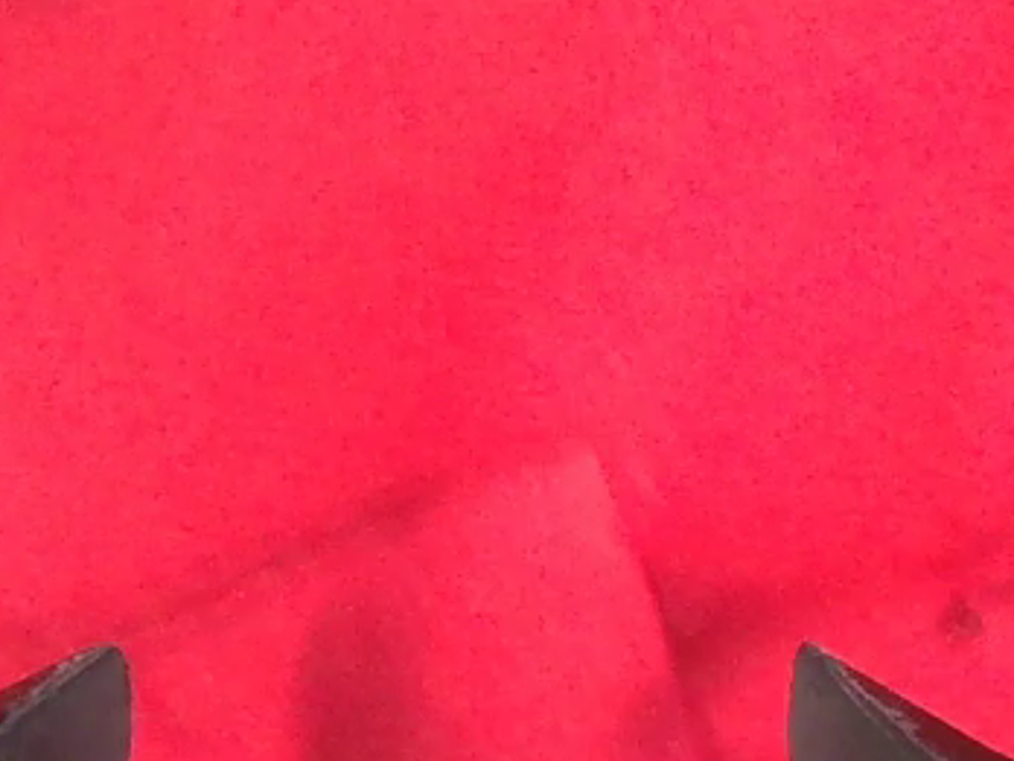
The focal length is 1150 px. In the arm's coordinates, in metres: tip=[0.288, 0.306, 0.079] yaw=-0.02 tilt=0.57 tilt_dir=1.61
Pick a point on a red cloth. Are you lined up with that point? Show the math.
Red cloth: at (173, 220)
Going straight down, the gripper lands at: (476, 549)
Gap right in the picture ≈ -0.051 m
Gap up in the picture ≈ 0.055 m
Picture right, in the arm's axes = (cos(yaw), sin(yaw)) = (cos(-0.02), sin(-0.02)) = (1.000, -0.020)
Picture up, in the arm's axes = (-sin(yaw), cos(yaw)) = (0.020, 1.000)
Move = gap right × picture right + gap up × picture up = -0.051 × (1.000, -0.020) + 0.055 × (0.020, 1.000) = (-0.050, 0.056) m
Target = tip + move = (0.288, 0.306) + (-0.050, 0.056) = (0.238, 0.362) m
Distance to move = √((-0.050)² + 0.056²) = 0.075 m
Lined up (within 0.02 m)? 0.075 ≥ 0.02, so no
